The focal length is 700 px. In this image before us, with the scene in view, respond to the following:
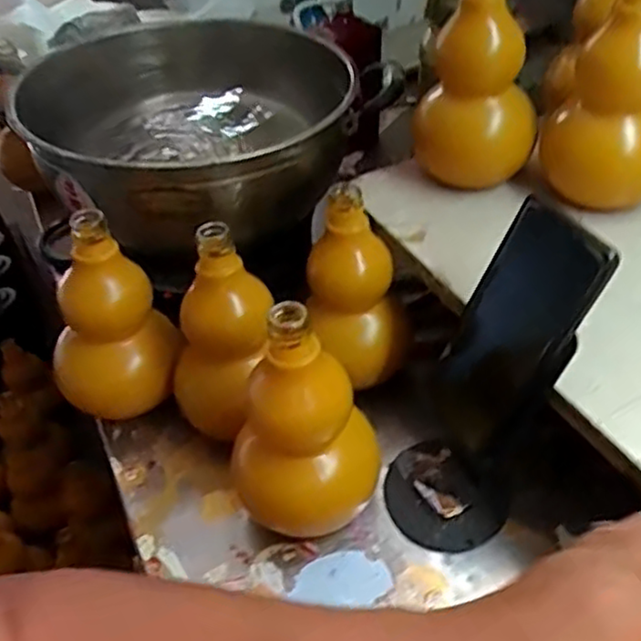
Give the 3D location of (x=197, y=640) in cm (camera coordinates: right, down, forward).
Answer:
(-5.5, 14.3, 31.8)

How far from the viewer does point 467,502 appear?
1.667 ft

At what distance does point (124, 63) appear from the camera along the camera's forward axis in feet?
2.171

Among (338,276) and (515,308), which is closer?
(515,308)

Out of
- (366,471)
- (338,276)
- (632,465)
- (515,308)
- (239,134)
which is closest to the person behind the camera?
(632,465)

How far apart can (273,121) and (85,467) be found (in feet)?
1.778

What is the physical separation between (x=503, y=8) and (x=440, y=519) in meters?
0.375

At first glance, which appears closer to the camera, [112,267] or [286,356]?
[286,356]

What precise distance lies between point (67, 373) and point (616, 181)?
0.457m

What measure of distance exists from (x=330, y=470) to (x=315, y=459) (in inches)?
0.59

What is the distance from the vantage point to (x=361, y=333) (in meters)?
0.567

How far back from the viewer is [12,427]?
105.0 centimetres

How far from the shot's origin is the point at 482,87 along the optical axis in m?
0.547

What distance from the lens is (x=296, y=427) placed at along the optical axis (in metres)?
0.429

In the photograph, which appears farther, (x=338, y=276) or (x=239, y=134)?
(x=239, y=134)

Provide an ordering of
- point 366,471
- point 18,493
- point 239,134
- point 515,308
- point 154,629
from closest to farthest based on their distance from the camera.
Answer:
point 154,629 < point 515,308 < point 366,471 < point 239,134 < point 18,493

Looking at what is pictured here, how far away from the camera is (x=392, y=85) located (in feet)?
2.040

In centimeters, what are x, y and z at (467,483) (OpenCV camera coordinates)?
(10.9, 12.1, 51.6)

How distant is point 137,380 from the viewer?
57.6 centimetres

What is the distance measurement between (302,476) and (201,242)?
6.85 inches

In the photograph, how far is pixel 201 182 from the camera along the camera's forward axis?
54.6 cm

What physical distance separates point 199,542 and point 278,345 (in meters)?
0.185

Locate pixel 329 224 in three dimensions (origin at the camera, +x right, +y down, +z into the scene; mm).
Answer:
(7, -74, 537)
